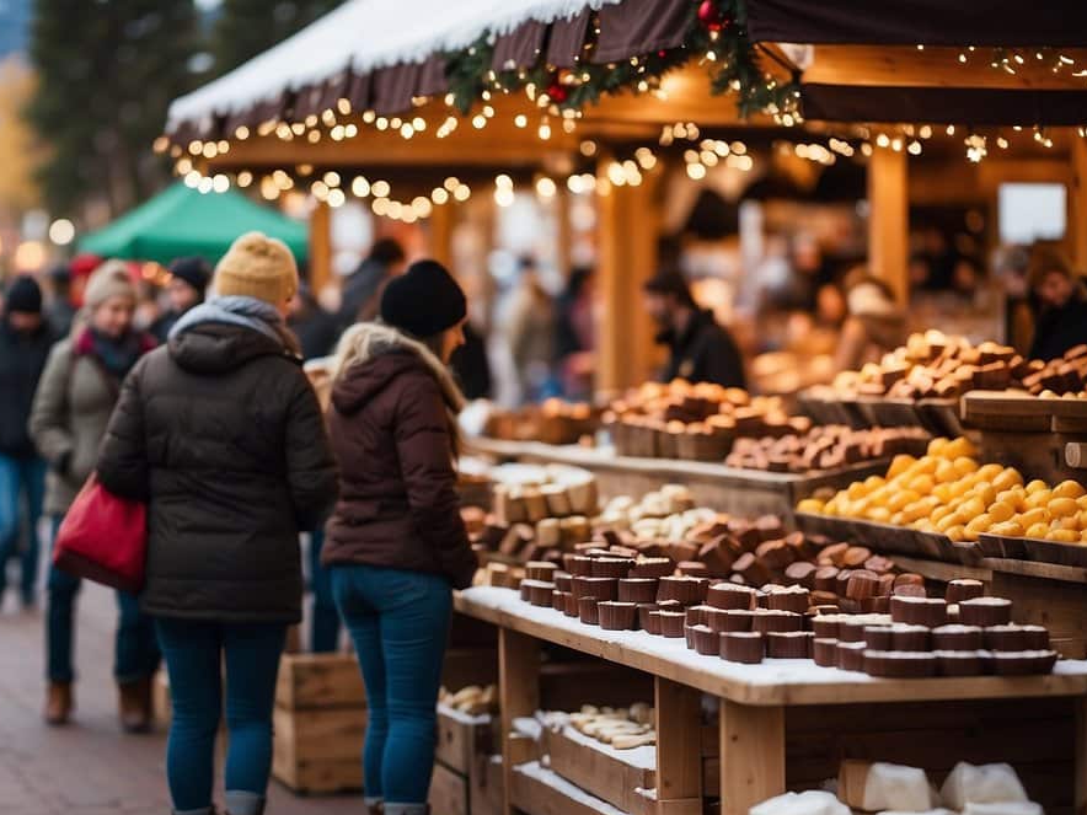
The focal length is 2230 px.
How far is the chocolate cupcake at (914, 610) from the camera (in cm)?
571.9
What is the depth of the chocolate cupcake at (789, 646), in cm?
571.5
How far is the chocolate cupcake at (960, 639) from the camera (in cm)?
547.3
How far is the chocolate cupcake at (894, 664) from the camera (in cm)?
540.2
